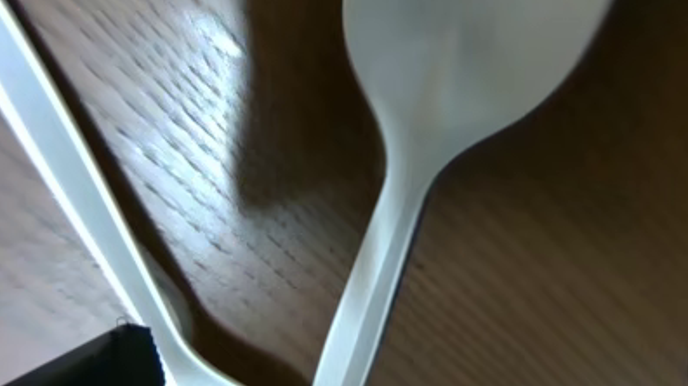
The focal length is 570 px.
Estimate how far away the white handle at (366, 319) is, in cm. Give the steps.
Physical span: about 1.0 cm
Edge pixels: (338, 310), (382, 325)
Span in the image = sqrt((382 - 338)^2 + (325 - 310)^2) = 46 px
Depth = focal length * physical span / span in the image = 570 * 1.0 / 46 = 12.4 cm
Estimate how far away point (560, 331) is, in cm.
12.7
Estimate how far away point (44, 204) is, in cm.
11.6
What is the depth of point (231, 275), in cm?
12.2
